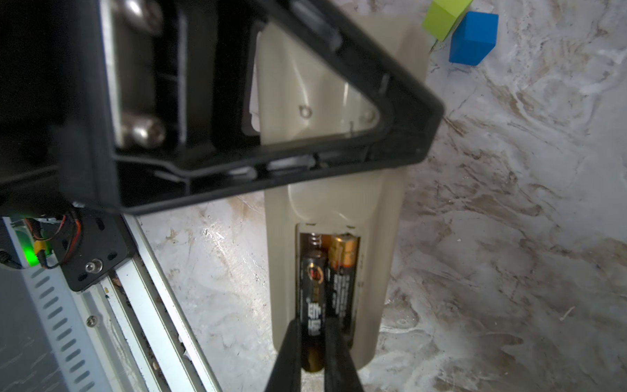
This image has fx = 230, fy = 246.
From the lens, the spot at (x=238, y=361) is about 226 mm away.
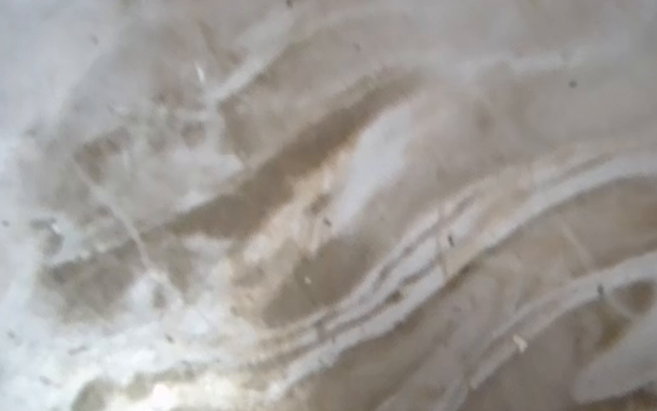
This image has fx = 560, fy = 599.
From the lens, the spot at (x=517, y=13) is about 84 mm away.
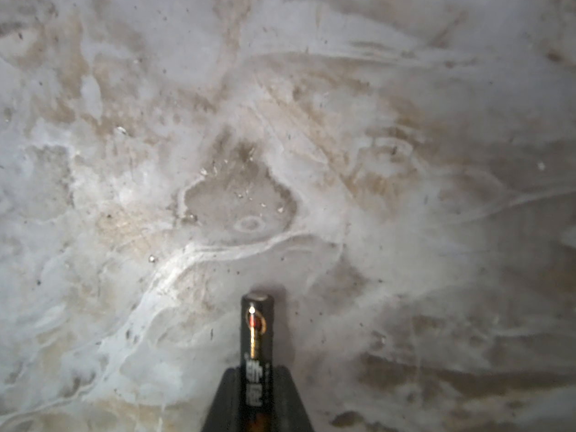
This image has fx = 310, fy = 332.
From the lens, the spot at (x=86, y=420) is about 104 mm away.
